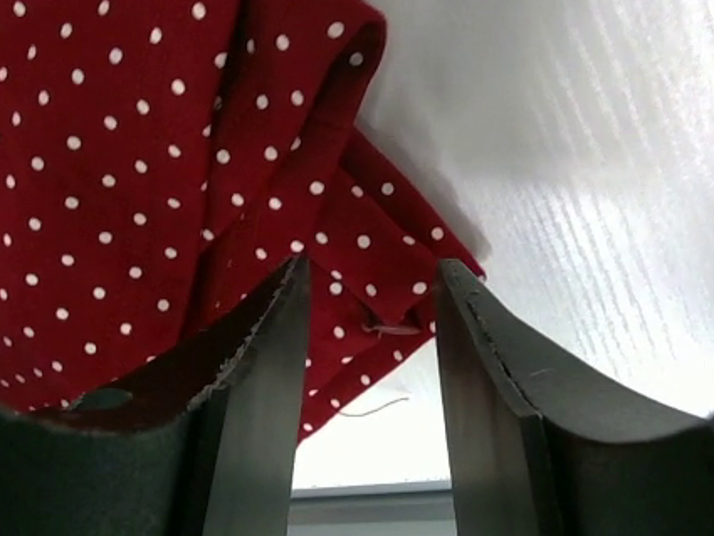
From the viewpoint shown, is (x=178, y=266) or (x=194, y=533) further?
(x=178, y=266)

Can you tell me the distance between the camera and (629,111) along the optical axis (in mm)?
175

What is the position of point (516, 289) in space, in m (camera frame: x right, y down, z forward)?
(0.049, 0.006, 0.208)

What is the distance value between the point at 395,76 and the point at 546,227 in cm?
6.1

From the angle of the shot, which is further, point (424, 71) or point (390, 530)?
point (390, 530)

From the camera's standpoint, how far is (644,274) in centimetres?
19.5

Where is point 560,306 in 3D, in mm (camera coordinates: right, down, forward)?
(62, 12, 207)

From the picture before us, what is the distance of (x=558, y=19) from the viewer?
0.554 feet

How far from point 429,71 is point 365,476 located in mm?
157

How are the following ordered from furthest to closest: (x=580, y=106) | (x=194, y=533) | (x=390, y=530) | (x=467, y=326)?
1. (x=390, y=530)
2. (x=580, y=106)
3. (x=467, y=326)
4. (x=194, y=533)

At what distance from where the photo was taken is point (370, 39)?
0.562 ft

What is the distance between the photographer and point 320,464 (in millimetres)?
268

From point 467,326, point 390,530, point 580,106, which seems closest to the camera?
point 467,326

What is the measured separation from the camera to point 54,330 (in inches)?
9.74

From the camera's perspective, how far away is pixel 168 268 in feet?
0.72

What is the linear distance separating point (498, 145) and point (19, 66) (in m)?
0.14

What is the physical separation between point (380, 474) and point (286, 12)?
0.17m

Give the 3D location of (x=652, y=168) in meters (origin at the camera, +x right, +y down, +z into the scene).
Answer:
(0.079, -0.027, 0.180)

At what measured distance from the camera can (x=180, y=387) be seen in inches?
3.20

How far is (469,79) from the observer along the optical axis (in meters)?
0.18

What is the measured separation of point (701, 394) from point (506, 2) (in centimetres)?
13.1

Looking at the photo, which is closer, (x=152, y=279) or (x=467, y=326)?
(x=467, y=326)

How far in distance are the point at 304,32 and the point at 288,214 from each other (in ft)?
0.17
